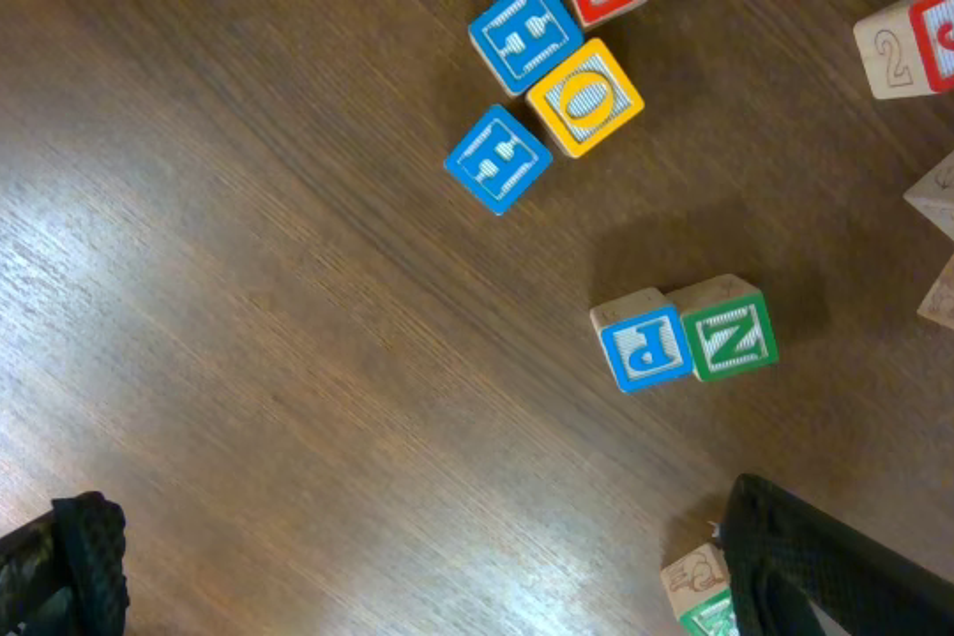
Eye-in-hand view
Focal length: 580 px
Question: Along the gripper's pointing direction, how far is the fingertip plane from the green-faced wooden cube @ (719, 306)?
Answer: Around 0.127 m to go.

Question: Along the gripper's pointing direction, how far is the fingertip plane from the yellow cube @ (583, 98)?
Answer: Around 0.149 m to go.

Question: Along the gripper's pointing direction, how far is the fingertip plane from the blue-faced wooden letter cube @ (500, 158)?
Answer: Around 0.149 m to go.

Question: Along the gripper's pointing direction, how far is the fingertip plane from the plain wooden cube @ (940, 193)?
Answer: Around 0.134 m to go.

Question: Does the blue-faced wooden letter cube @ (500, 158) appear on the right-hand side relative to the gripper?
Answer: yes

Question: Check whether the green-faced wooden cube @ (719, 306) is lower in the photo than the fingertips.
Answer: No.

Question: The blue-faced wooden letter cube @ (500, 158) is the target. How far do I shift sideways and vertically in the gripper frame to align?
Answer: The gripper should go 0.036 m to the right and 0.032 m up.

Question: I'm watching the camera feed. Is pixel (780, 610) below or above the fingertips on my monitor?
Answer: Pixel (780, 610) appears below the fingertips in the camera image.

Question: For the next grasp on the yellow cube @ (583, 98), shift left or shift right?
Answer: Right, I think.

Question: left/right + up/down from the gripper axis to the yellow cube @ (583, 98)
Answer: To line the gripper up with the yellow cube @ (583, 98) in its own frame, it should move 0.064 m to the right and 0.053 m up.

